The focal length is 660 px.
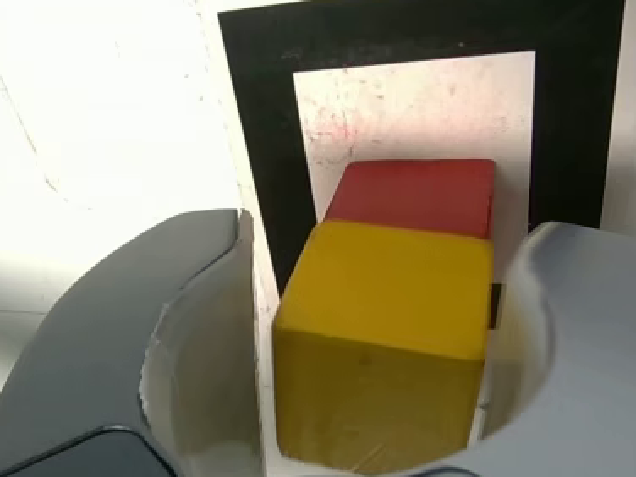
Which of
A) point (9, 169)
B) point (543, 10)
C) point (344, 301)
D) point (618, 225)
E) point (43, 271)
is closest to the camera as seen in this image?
point (344, 301)

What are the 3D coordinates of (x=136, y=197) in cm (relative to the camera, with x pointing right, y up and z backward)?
(-6.2, 1.4, -22.0)

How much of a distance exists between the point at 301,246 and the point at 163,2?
8.4 centimetres

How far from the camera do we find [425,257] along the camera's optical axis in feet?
0.458

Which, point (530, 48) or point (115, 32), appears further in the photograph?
point (115, 32)

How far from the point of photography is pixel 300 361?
124mm

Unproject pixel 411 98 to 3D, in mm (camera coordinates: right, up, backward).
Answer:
(24, 37, -181)

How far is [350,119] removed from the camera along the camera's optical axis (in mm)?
188

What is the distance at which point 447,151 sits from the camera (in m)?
0.187

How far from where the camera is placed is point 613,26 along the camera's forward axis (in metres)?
0.161

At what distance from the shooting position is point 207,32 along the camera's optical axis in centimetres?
18.3

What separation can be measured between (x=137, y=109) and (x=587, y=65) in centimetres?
12.4

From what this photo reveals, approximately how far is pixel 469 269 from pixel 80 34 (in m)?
0.133

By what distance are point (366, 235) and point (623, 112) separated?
2.93 inches

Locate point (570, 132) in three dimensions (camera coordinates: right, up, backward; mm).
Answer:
(64, 27, -177)

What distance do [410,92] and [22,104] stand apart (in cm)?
12.4

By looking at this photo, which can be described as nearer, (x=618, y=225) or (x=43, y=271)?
(x=618, y=225)

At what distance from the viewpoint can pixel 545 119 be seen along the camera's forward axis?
0.176 metres

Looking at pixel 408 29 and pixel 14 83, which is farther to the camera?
pixel 14 83

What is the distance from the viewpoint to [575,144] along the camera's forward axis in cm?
17.8

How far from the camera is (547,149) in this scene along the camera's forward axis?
18.1cm

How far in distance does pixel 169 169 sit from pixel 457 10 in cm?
9.8

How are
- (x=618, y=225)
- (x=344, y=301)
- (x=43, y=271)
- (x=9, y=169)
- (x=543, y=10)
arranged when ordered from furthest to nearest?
(x=43, y=271), (x=9, y=169), (x=618, y=225), (x=543, y=10), (x=344, y=301)
